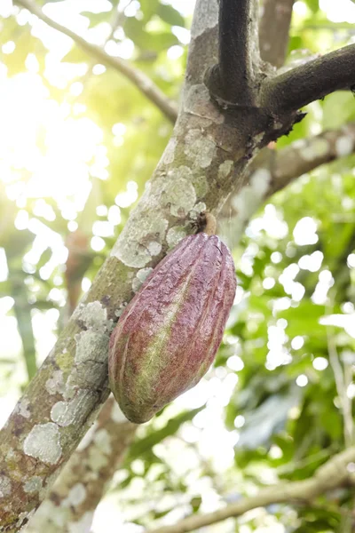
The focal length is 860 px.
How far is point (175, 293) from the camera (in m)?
0.737
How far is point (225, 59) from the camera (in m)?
0.739
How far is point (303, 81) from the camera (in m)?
0.731
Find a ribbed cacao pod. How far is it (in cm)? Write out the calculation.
Location: (172, 327)
Endpoints: (126, 416), (218, 238)
Size in the image = sqrt((218 - 126)^2 + (416 - 238)^2) = 200 px
Real size ≈ 17.0 cm
Depth = focal length * real size / size in the image = 860 * 17.0 / 200 = 73.1 cm
